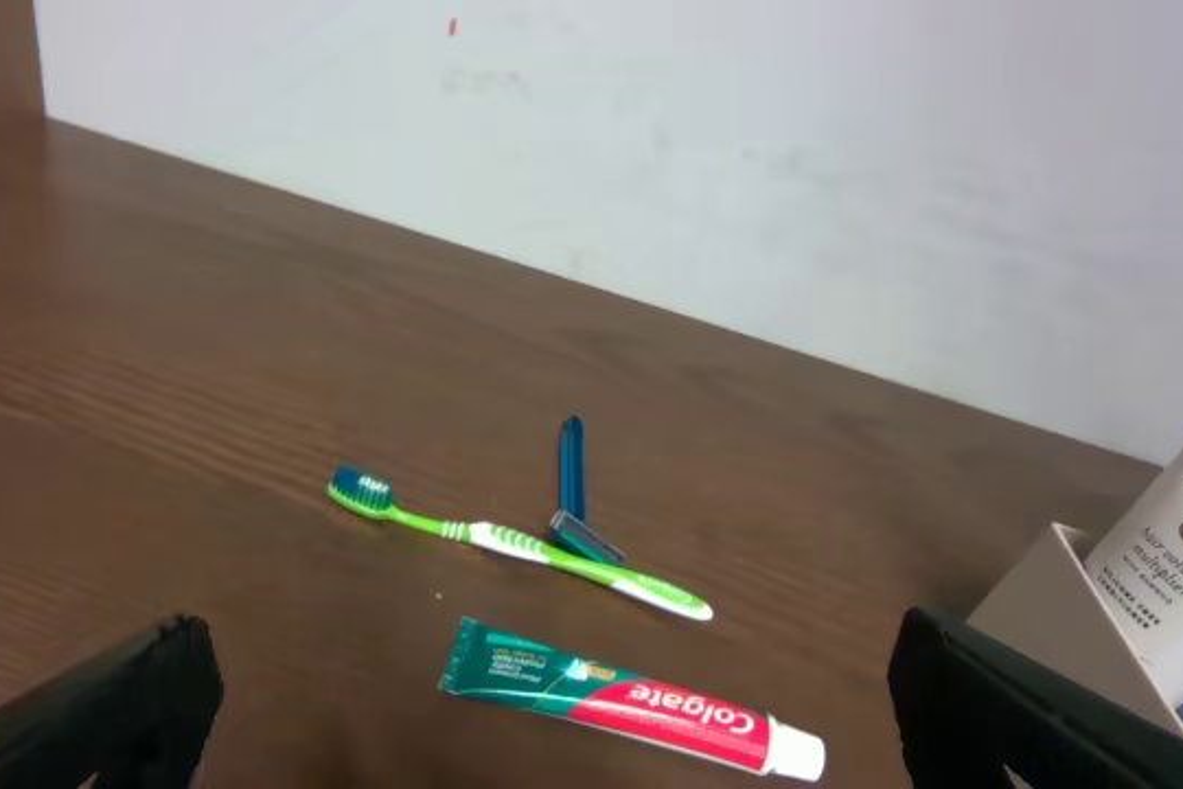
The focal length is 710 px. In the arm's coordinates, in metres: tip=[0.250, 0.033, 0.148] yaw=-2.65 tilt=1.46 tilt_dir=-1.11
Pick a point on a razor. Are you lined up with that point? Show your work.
Razor: at (572, 474)
Spot straight below the gripper: below the picture
Error right in the picture ~ 0.061 m
Error up in the picture ~ 0.241 m
Picture right, in the arm's axes = (cos(yaw), sin(yaw)) = (cos(-2.65), sin(-2.65)) = (-0.882, -0.472)
Picture up, in the arm's axes = (-sin(yaw), cos(yaw)) = (0.472, -0.882)
Move = error right * picture right + error up * picture up = 0.061 * (-0.882, -0.472) + 0.241 * (0.472, -0.882) = (0.060, -0.241) m
Target = tip + move = (0.250, 0.033) + (0.060, -0.241) = (0.310, -0.208) m
Distance to move = sqrt(0.060**2 + (-0.241)**2) = 0.248 m
Lined up (within 0.02 m)? 0.248 >= 0.02, so no
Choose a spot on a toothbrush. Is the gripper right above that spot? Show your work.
Toothbrush: at (522, 544)
Spot straight below the gripper: below the picture
Error right in the picture ~ 0.034 m
Error up in the picture ~ 0.178 m
Picture right, in the arm's axes = (cos(yaw), sin(yaw)) = (cos(-2.65), sin(-2.65)) = (-0.882, -0.472)
Picture up, in the arm's axes = (-sin(yaw), cos(yaw)) = (0.472, -0.882)
Move = error right * picture right + error up * picture up = 0.034 * (-0.882, -0.472) + 0.178 * (0.472, -0.882) = (0.054, -0.173) m
Target = tip + move = (0.250, 0.033) + (0.054, -0.173) = (0.304, -0.140) m
Distance to move = sqrt(0.054**2 + (-0.173)**2) = 0.181 m
Lined up (within 0.02 m)? 0.181 >= 0.02, so no
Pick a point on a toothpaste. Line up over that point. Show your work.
Toothpaste: at (632, 700)
Spot straight below the gripper: below the picture
Error right in the picture ~ 0.076 m
Error up in the picture ~ 0.100 m
Picture right, in the arm's axes = (cos(yaw), sin(yaw)) = (cos(-2.65), sin(-2.65)) = (-0.882, -0.472)
Picture up, in the arm's axes = (-sin(yaw), cos(yaw)) = (0.472, -0.882)
Move = error right * picture right + error up * picture up = 0.076 * (-0.882, -0.472) + 0.100 * (0.472, -0.882) = (-0.020, -0.124) m
Target = tip + move = (0.250, 0.033) + (-0.020, -0.124) = (0.230, -0.091) m
Distance to move = sqrt((-0.020)**2 + (-0.124)**2) = 0.126 m
Lined up to begin with (within 0.02 m)? 0.126 >= 0.02, so no
